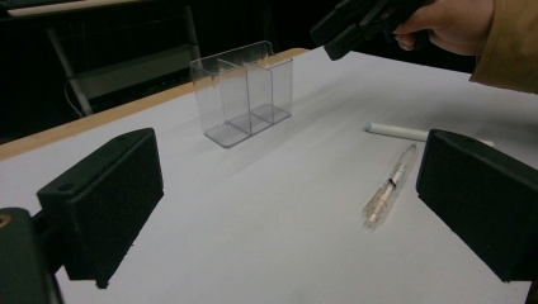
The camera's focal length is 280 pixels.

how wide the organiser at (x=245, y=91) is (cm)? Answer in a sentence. Measured across, the organiser at (x=245, y=91) comes to 13 cm.
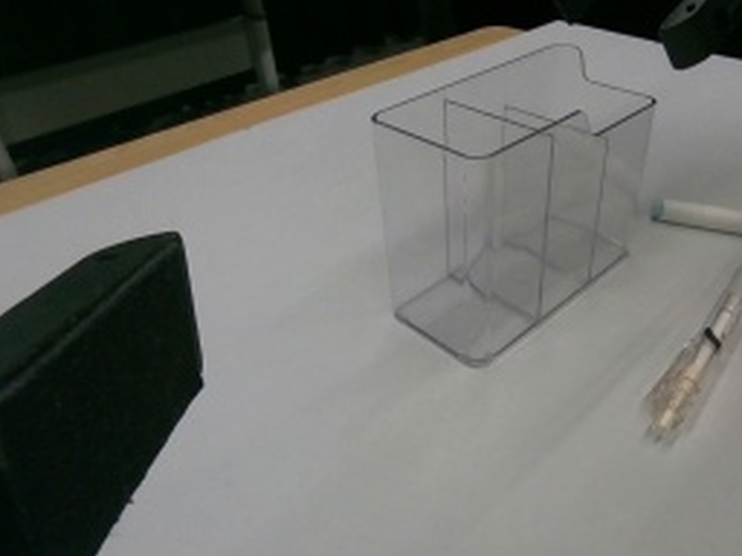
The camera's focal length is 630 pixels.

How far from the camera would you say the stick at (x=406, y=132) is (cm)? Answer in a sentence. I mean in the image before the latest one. The distance from the camera to the stick at (x=406, y=132) is 35 cm.
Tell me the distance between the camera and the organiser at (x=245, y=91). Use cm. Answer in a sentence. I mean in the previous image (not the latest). The z-distance from the camera to the organiser at (x=245, y=91) is 35 cm.
